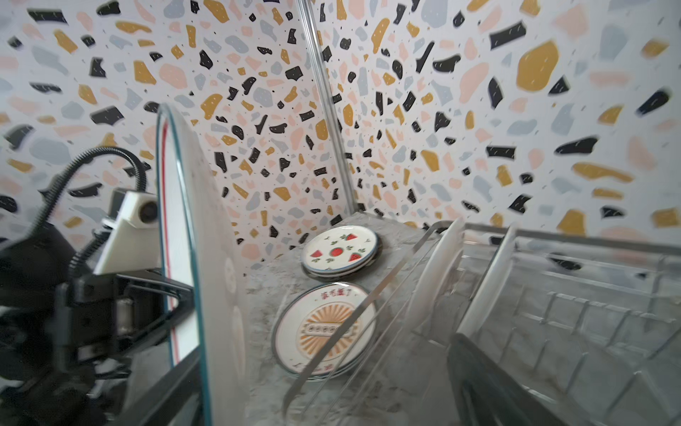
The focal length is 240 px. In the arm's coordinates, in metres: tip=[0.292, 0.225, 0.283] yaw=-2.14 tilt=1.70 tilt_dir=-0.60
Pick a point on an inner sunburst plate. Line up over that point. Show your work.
Inner sunburst plate: at (320, 309)
Where the gripper would land: below the picture
Offset right in the picture ≈ -0.085 m
Offset up in the picture ≈ 0.321 m
Picture right, in the arm's axes = (cos(yaw), sin(yaw)) = (cos(-2.14), sin(-2.14)) = (-0.539, -0.842)
Picture up, in the arm's axes = (-sin(yaw), cos(yaw)) = (0.842, -0.539)
Move = offset right × picture right + offset up × picture up = -0.085 × (-0.539, -0.842) + 0.321 × (0.842, -0.539) = (0.316, -0.101) m
New position = tip + move = (0.292, 0.225) + (0.316, -0.101) = (0.608, 0.124) m
Distance to move = √(0.316² + (-0.101)²) = 0.332 m
Lined up before the move (within 0.02 m)? 0.332 ≥ 0.02, so no
